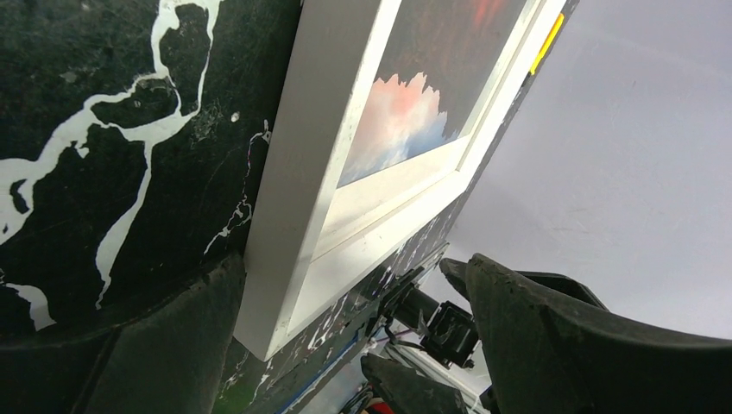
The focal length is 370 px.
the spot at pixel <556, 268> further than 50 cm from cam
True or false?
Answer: True.
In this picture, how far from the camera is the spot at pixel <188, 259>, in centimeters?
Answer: Around 12.6 cm.
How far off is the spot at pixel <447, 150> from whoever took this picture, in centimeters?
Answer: Around 34.6 cm.
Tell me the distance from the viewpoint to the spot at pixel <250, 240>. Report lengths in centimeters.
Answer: Around 14.7 cm.
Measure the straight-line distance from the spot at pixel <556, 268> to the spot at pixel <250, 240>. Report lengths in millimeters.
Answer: Around 780 mm.
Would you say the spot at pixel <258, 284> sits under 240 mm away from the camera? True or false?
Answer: True.
